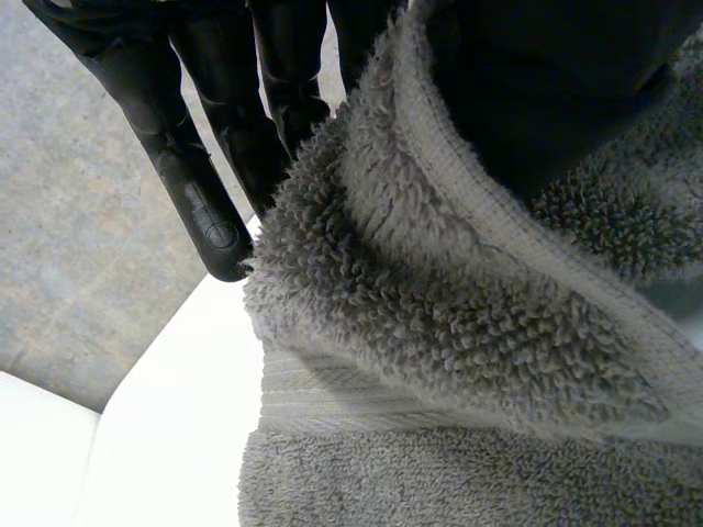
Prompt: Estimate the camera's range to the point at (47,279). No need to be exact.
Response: roughly 0.61 m

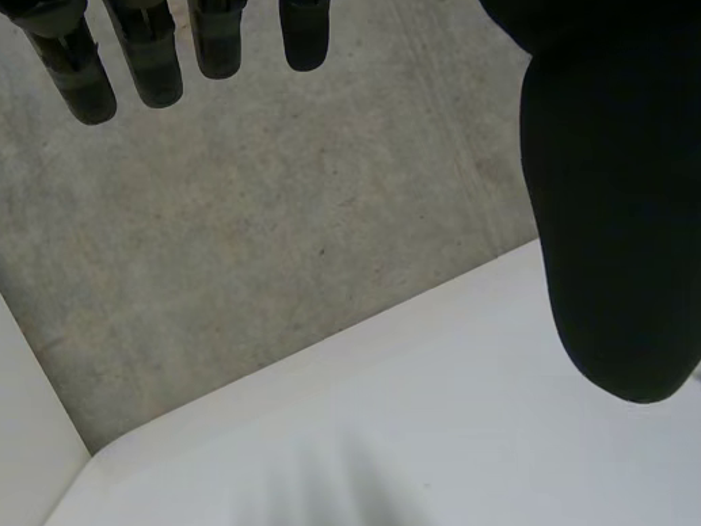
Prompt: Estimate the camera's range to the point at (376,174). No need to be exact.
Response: roughly 0.66 m

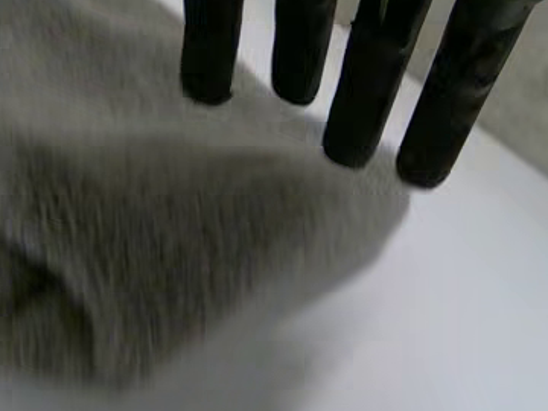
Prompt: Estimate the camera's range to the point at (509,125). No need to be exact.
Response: roughly 0.66 m

